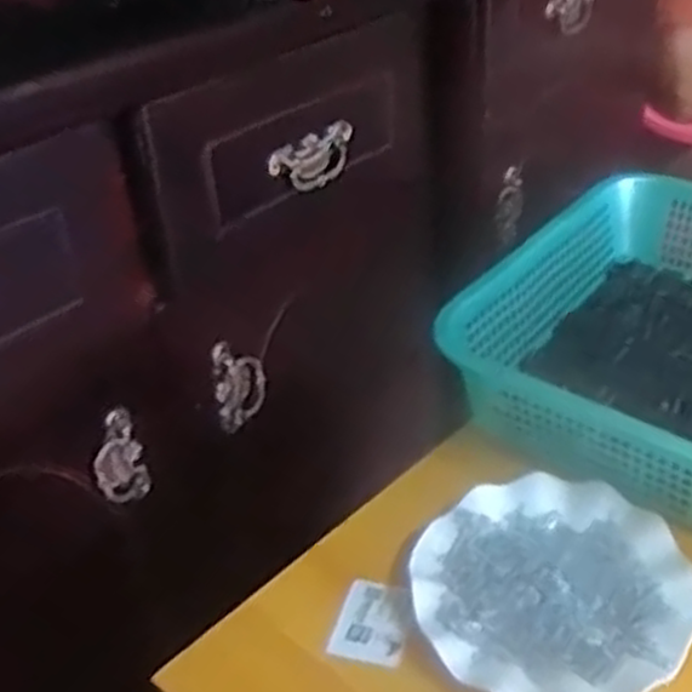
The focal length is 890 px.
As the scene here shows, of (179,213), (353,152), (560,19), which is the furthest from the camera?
(560,19)

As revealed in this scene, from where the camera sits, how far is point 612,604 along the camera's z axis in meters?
0.590

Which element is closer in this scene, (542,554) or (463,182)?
(542,554)

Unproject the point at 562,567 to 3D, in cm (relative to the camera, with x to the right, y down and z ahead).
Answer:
(15.0, 15.2, 61.9)

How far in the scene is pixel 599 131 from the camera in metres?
0.997

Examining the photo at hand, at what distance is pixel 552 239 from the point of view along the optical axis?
833 millimetres

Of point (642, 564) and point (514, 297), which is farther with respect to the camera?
point (514, 297)

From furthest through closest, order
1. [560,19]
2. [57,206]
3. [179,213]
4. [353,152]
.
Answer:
[560,19] > [353,152] > [179,213] > [57,206]

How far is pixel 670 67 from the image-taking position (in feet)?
4.002

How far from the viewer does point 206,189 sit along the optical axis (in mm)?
661

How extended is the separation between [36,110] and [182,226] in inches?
6.11

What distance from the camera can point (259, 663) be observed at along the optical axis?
0.600m

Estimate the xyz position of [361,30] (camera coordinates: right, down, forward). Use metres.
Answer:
(0.012, -0.250, 0.693)

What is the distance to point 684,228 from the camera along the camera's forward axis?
35.26 inches

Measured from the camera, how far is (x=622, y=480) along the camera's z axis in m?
0.654

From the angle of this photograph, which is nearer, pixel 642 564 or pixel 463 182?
pixel 642 564

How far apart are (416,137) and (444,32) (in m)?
0.101

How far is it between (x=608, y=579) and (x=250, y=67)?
1.421 ft

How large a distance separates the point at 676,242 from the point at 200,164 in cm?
52.1

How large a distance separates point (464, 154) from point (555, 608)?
457mm

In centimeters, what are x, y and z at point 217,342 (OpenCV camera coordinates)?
(-10.1, -0.5, 74.8)

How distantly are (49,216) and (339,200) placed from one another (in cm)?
26.8

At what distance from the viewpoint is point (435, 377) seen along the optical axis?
1005 millimetres
